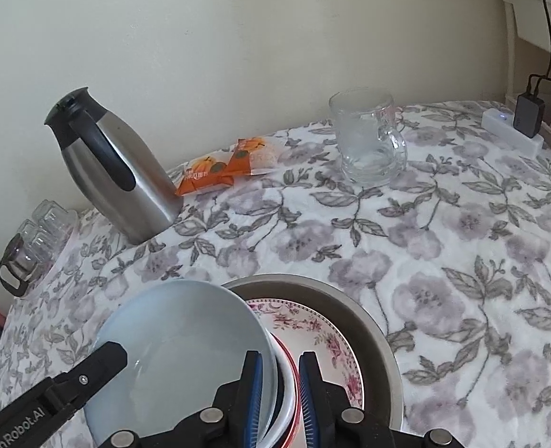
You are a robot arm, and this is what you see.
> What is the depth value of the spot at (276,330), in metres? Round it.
0.25m
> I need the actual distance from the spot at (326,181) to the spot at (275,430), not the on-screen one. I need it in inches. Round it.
14in
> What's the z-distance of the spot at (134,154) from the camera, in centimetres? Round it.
39cm
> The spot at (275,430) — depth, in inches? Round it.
4in
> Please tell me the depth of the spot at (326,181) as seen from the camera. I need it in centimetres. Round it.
41cm
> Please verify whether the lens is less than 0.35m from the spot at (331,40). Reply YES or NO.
NO
